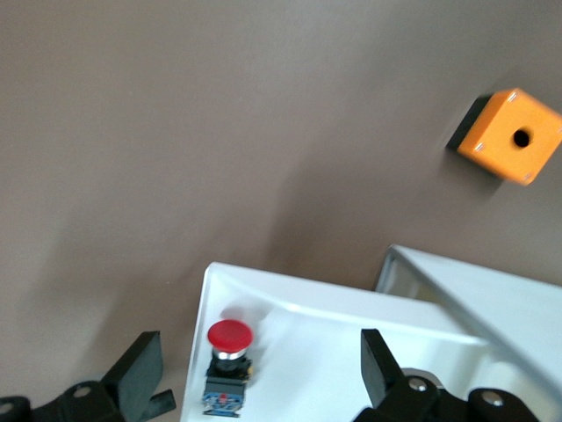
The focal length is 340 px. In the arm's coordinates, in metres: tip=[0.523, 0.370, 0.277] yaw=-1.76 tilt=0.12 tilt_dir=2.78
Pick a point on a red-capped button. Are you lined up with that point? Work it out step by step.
Red-capped button: pixel (229, 336)
Where the gripper would land: (276, 209)
Gap right in the picture ≈ -0.035 m
Gap up in the picture ≈ -0.070 m
Picture right, in the arm's axes = (cos(yaw), sin(yaw)) = (cos(-1.76), sin(-1.76)) = (-0.188, -0.982)
Picture up, in the arm's axes = (-sin(yaw), cos(yaw)) = (0.982, -0.188)
Move = gap right * picture right + gap up * picture up = -0.035 * (-0.188, -0.982) + (-0.070) * (0.982, -0.188) = (-0.062, 0.048) m
Goal = tip + move = (0.523, 0.370) + (-0.062, 0.048) = (0.461, 0.418) m
Distance to move = sqrt((-0.062)^2 + 0.048^2) = 0.078 m
Lined up (within 0.02 m)? 0.078 >= 0.02, so no
